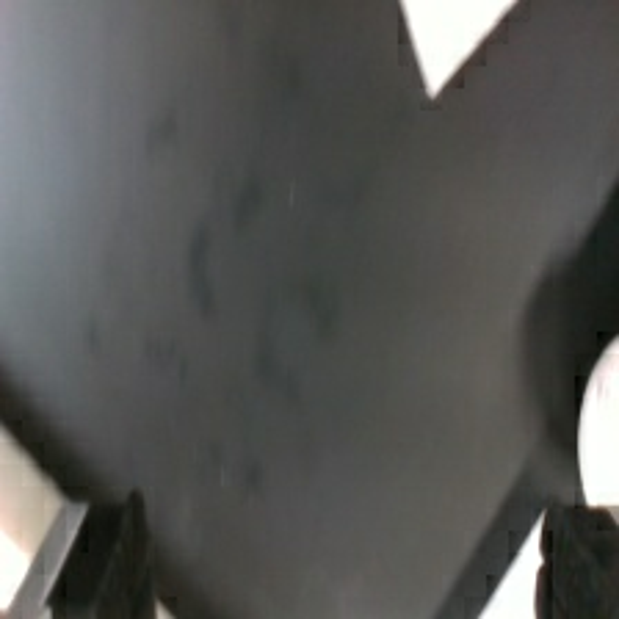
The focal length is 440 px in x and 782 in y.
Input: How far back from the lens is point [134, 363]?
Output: about 209 mm
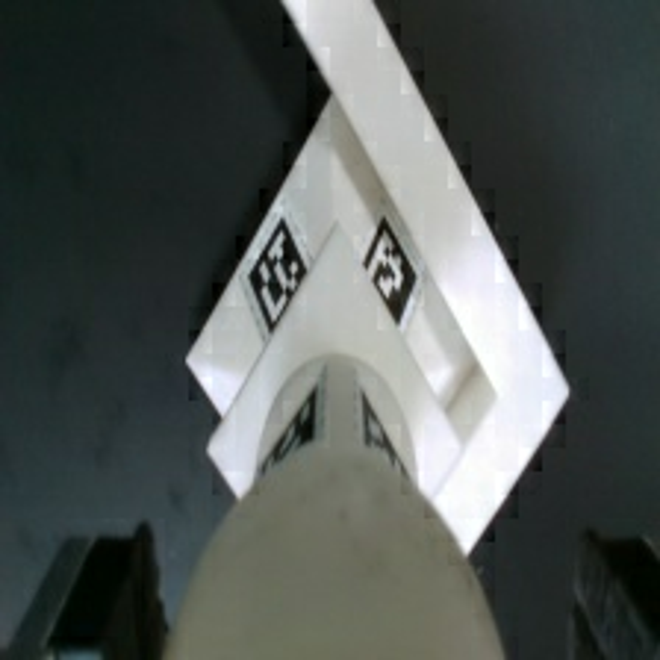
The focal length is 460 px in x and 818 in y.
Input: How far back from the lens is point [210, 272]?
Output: about 196 mm
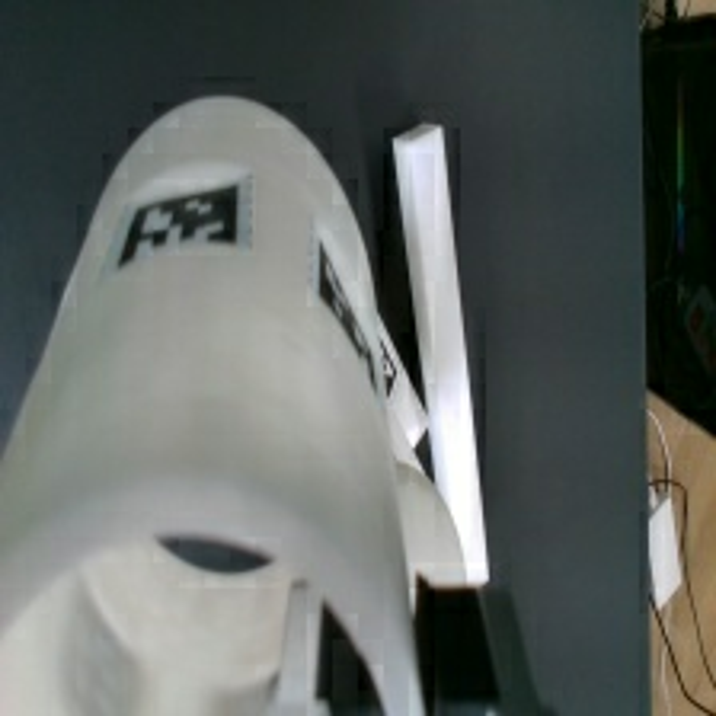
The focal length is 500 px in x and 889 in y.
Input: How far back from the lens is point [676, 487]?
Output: about 1383 mm
